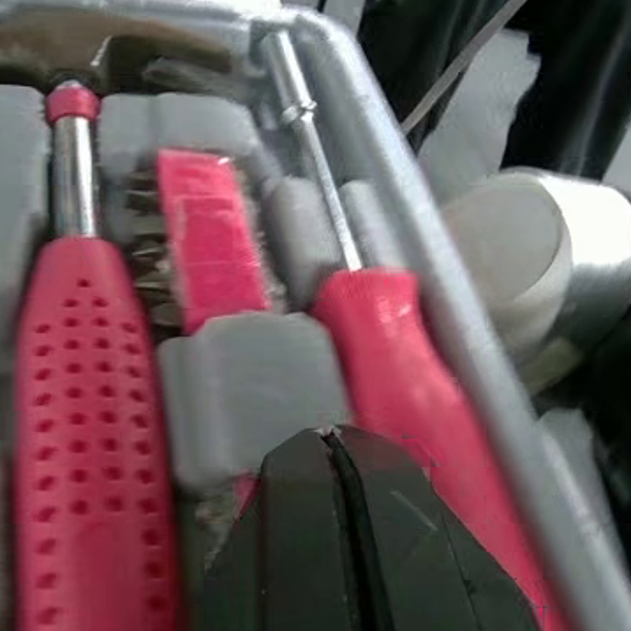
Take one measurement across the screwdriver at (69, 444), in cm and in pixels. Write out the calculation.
True size ≈ 2.1 cm
Opposite edges: (16, 444), (164, 444)
Size in pixels = 164 - 16 = 148 px
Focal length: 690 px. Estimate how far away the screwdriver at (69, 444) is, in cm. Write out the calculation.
Depth = focal length * true size / size in pixels = 690 * 2.1 / 148 = 9.8 cm
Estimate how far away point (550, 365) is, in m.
0.300
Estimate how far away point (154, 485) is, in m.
0.100
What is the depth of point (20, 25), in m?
0.156
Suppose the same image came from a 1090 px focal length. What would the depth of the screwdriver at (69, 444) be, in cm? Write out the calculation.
Depth = focal length * true size / size in pixels = 1090 * 2.1 / 148 = 15.5 cm
